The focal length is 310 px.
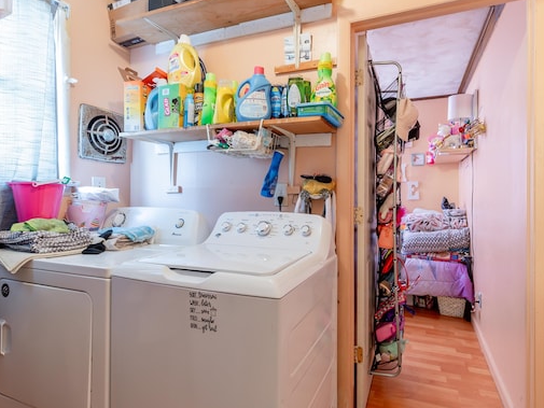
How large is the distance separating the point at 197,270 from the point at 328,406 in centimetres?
90

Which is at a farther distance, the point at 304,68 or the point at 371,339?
the point at 371,339

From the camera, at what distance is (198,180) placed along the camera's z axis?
1.96 m

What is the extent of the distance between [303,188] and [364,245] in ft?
1.59

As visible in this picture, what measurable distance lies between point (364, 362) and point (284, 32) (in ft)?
6.30

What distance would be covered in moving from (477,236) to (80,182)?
3.23 m

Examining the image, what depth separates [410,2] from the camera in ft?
4.55

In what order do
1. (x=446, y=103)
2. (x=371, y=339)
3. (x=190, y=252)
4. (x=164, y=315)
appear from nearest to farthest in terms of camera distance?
(x=164, y=315) → (x=190, y=252) → (x=371, y=339) → (x=446, y=103)

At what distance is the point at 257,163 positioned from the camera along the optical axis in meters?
1.79

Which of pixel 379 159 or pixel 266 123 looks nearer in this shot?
pixel 266 123

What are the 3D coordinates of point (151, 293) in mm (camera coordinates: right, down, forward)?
(-391, 291, 1030)

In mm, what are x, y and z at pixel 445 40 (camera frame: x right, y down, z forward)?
(1557, -1468, 2636)

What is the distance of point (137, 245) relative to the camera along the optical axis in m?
1.61

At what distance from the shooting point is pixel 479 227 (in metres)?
2.67

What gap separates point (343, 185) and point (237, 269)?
814 mm

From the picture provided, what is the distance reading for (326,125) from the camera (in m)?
1.46

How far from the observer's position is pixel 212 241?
59.7 inches

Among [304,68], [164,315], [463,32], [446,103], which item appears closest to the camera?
[164,315]

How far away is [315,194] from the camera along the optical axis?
1.54 meters

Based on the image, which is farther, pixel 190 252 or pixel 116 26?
pixel 116 26

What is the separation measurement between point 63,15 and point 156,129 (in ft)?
2.73

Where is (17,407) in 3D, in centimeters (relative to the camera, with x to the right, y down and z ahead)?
(-104, 84, 134)

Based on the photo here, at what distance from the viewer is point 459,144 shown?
2.82 metres
